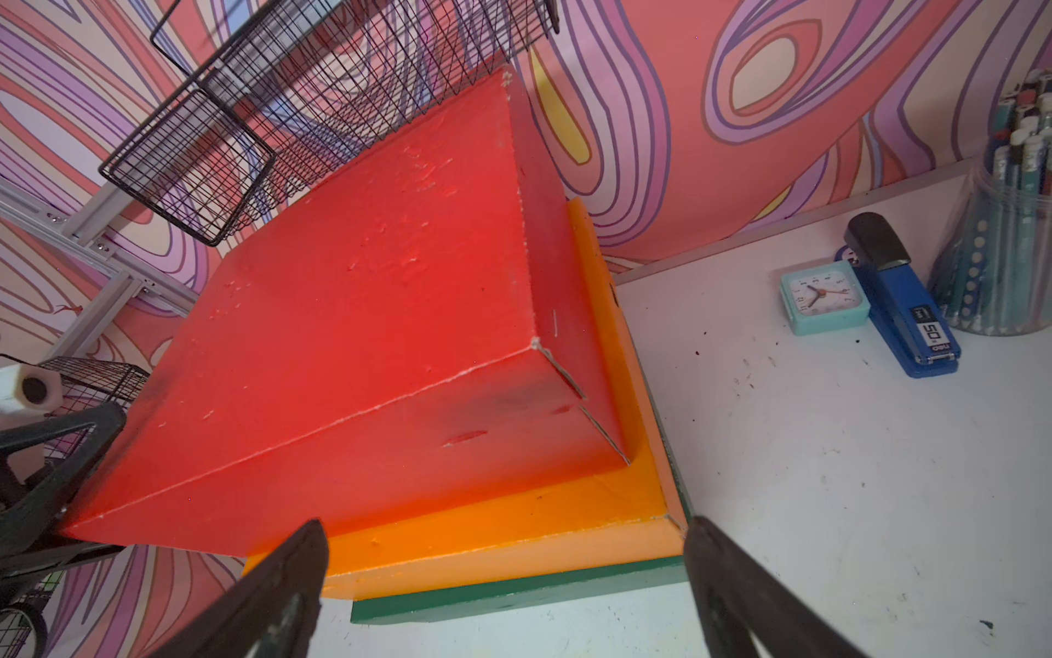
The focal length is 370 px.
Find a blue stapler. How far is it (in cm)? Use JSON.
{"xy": [907, 318], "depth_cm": 33.5}
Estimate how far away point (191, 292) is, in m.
0.70
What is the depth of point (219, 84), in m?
0.40
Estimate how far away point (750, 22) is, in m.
0.34
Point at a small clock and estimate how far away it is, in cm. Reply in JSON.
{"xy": [823, 295], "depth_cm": 39.1}
